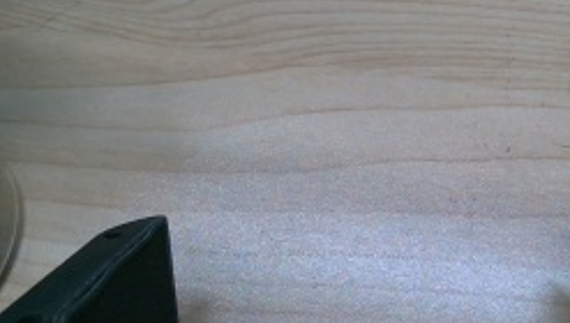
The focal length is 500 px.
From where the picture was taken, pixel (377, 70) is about 5.2 inches away.
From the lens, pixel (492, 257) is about 4.0 inches away.
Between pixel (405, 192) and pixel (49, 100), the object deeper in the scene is pixel (49, 100).
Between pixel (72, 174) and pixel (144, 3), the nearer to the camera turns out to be pixel (72, 174).
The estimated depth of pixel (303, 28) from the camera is 5.6 inches.
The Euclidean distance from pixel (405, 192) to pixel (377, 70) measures 1.5 inches.
